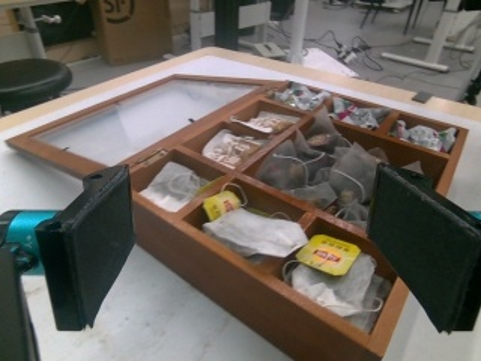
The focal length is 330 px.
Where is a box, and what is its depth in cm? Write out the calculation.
Pixel: (133, 26)
Edge pixels: (96, 32), (170, 32)
Span in the image = 170 - 96 = 74 px
Physical span ~ 55.1 cm
Depth = focal length * physical span / span in the image = 330 * 55.1 / 74 = 245.7 cm
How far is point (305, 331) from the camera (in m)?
0.163
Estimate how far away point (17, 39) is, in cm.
161.1
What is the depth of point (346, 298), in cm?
16.2
